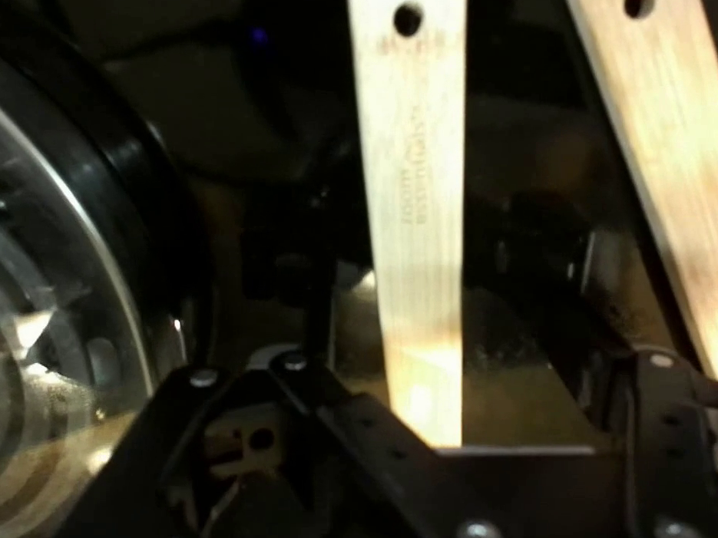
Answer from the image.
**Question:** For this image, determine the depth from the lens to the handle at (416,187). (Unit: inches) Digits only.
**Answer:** 5.8

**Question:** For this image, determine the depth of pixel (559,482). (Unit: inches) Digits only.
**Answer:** 3.6

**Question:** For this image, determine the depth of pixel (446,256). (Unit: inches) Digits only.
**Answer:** 6.1

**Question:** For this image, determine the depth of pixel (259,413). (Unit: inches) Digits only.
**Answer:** 4.4

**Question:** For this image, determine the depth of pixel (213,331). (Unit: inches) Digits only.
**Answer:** 6.5

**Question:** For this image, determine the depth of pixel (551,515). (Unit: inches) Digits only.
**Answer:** 3.3

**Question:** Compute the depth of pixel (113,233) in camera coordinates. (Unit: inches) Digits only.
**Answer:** 4.9

